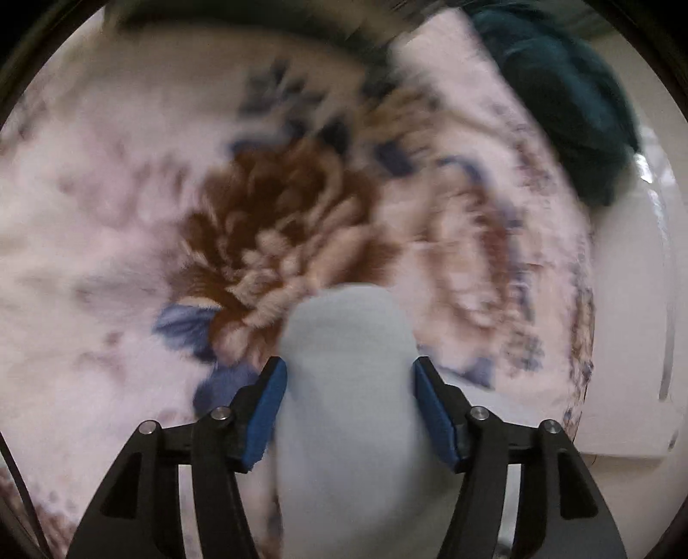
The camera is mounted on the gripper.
<question>Give the pixel coordinates of the flowered blanket.</question>
<answer>[275, 232]</answer>
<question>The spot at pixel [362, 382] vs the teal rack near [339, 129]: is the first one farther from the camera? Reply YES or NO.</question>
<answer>teal rack not visible</answer>
